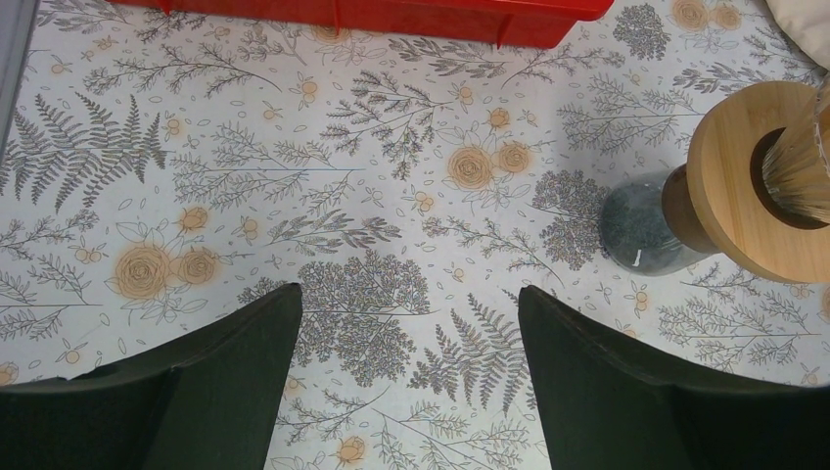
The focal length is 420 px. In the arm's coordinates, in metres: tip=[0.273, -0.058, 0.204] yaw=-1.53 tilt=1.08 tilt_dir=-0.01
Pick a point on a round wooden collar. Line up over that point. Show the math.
Round wooden collar: pixel (782, 252)
Spot straight below the gripper: (390, 311)
Gap right in the image ≈ 0.208 m
Gap up in the image ≈ 0.028 m
Image right, in the arm's axes = (cos(yaw), sin(yaw)) = (cos(-1.53), sin(-1.53)) = (0.041, -0.999)
Image up, in the arm's axes = (-sin(yaw), cos(yaw)) = (0.999, 0.041)
Move = gap right * image right + gap up * image up = 0.208 * (0.041, -0.999) + 0.028 * (0.999, 0.041) = (0.036, -0.207) m
Target = tip + move = (0.273, -0.058) + (0.036, -0.207) = (0.309, -0.265) m
Length of the move = sqrt(0.036^2 + (-0.207)^2) = 0.210 m
Lined up already (within 0.02 m)? 0.210 >= 0.02, so no
